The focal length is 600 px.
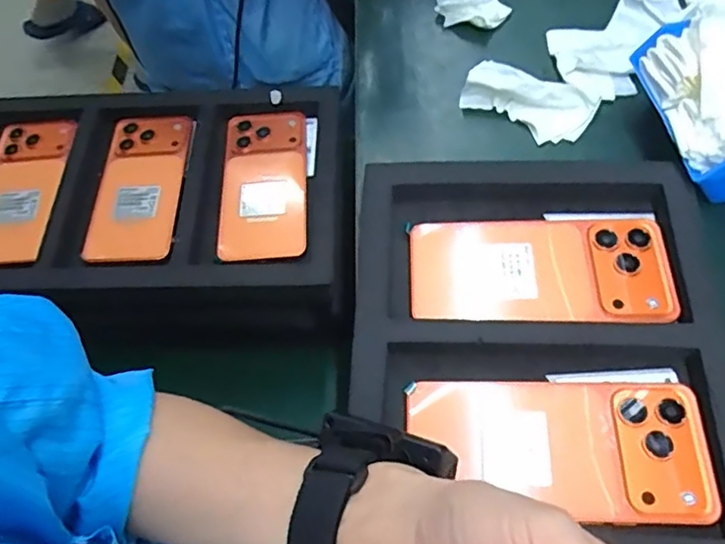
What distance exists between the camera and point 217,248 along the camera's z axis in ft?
1.664

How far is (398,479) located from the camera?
0.835 ft

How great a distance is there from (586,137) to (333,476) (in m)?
0.337

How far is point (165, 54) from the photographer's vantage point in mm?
810

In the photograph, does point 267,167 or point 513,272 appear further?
point 267,167

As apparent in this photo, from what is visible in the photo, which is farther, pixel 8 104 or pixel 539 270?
pixel 8 104

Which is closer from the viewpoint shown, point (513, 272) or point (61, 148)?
point (513, 272)

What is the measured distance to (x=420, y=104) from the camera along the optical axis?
496 mm

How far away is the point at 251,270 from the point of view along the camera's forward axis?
49.7 cm

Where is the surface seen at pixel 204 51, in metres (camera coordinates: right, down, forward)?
(-0.205, -0.285, 0.779)

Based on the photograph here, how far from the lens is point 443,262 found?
0.396 m

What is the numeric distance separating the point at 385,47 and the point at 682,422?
1.244 feet

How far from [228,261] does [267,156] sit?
120mm

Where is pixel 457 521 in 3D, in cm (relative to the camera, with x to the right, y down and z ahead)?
(3.4, 9.0, 21.7)

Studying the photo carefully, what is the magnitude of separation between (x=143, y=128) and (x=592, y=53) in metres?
0.413

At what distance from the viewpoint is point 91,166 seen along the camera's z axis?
56.6 centimetres

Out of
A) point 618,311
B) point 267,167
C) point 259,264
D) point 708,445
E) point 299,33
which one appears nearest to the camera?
point 708,445

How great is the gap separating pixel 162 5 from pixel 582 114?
0.533m

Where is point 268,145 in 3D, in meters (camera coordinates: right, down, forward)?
(-0.089, -0.120, 0.567)

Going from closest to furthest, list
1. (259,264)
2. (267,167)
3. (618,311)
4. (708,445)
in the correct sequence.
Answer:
1. (708,445)
2. (618,311)
3. (259,264)
4. (267,167)

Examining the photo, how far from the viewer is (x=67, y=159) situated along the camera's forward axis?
1.861 feet

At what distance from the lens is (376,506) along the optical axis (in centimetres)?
24.9

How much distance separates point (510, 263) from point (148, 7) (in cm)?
59.9
